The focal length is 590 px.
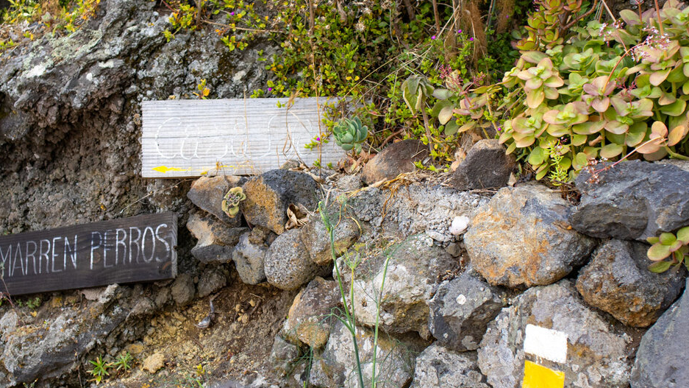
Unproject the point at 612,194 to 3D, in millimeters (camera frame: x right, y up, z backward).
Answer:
(749, -5, -1708)

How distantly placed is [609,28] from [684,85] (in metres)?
0.35

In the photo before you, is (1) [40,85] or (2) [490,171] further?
(1) [40,85]

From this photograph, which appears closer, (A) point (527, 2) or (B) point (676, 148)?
(B) point (676, 148)

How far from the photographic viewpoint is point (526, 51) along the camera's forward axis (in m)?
2.18

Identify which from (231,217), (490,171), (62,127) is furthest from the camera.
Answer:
(62,127)

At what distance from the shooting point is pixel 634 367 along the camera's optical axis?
1597mm

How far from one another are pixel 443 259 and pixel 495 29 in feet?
3.68

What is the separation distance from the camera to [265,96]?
9.38 ft

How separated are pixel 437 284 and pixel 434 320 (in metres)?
0.13

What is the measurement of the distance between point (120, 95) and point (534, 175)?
81.6 inches

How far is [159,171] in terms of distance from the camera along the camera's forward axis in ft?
9.19

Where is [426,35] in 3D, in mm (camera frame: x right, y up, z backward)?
(372, 727, -2805)

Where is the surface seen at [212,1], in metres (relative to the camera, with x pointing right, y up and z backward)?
(-0.68, 0.98, -3.05)

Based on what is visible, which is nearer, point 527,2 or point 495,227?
point 495,227

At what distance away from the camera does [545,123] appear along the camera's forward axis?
6.31 ft

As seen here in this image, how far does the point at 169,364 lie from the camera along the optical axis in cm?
268

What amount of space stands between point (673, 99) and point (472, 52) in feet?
2.78

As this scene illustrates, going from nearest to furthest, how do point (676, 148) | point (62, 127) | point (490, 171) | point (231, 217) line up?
point (676, 148) < point (490, 171) < point (231, 217) < point (62, 127)

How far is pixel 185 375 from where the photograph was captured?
2.59 metres

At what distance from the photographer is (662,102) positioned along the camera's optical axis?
176 centimetres

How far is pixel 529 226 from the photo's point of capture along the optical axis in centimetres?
188

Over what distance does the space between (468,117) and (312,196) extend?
28.6 inches
